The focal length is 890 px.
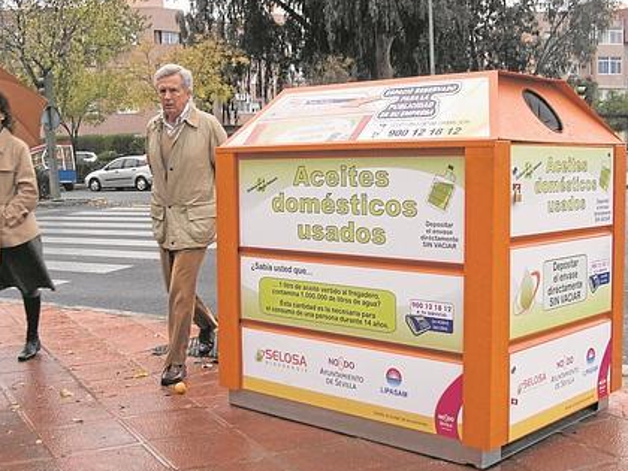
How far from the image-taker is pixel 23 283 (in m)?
5.80

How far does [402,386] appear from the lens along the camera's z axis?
3967 millimetres

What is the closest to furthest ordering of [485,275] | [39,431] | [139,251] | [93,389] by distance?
[485,275] < [39,431] < [93,389] < [139,251]

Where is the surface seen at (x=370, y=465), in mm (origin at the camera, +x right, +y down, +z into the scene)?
(242, 994, 3851)

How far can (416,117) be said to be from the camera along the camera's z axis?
12.7ft

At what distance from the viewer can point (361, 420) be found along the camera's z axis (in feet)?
13.7

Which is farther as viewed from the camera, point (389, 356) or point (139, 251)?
point (139, 251)

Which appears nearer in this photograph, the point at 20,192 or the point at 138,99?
the point at 20,192

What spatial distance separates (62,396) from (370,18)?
2473 cm

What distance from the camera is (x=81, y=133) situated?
67.0 metres

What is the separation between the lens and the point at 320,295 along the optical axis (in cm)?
422

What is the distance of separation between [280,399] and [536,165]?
69.1 inches

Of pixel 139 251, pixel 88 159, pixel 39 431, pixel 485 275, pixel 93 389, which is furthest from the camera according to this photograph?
pixel 88 159

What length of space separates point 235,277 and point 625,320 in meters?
4.07

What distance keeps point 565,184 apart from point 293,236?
1.28 m

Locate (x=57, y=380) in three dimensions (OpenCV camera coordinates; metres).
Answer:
(-1.59, 0.90, 5.46)

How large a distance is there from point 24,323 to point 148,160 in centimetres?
282

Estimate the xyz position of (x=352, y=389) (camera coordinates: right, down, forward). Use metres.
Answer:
(0.18, 0.72, 4.18)

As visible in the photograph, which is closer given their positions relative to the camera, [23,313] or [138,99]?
[23,313]

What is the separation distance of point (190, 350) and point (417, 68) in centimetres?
2531

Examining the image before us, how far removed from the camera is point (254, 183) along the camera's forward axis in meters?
4.44

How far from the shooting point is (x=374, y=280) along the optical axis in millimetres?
3999

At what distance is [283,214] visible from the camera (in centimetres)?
434
